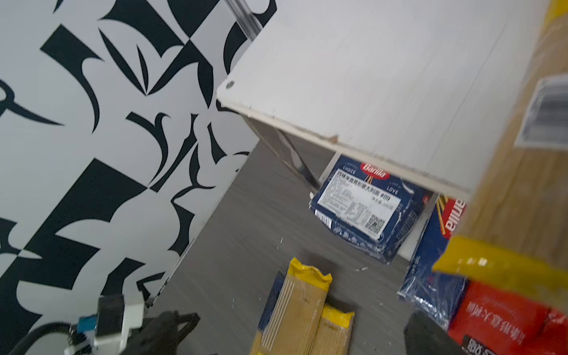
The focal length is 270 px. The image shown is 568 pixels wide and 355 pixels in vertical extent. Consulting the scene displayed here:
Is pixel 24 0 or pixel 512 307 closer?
pixel 512 307

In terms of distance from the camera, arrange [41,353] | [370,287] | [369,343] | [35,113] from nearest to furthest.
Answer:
1. [369,343]
2. [370,287]
3. [35,113]
4. [41,353]

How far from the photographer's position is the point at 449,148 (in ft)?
0.539

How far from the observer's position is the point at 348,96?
22.6 cm

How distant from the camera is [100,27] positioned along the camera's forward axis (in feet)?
1.744

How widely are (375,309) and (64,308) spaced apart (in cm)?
68.2

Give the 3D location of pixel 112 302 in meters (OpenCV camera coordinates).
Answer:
(-0.192, 0.131, 0.319)

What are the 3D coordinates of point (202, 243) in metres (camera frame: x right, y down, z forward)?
(-0.212, 0.161, 0.730)

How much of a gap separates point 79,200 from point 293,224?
18.09 inches

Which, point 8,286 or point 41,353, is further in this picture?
point 41,353

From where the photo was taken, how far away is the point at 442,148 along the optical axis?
0.547 feet

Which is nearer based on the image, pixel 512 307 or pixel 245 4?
pixel 512 307

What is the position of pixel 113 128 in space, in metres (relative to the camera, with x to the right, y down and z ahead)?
(-0.367, -0.100, 0.602)

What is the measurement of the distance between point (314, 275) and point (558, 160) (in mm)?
430

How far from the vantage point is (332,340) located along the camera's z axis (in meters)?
0.447

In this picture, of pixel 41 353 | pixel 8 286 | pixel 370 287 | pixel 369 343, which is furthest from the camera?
pixel 41 353

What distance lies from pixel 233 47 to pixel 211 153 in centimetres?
27.9

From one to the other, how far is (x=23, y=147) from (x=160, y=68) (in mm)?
287

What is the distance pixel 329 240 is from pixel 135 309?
1.147 ft

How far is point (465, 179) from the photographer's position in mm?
152

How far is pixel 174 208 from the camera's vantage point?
30.04 inches

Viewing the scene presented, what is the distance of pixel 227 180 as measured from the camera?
85.5 centimetres

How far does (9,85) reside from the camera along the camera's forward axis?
18.68 inches
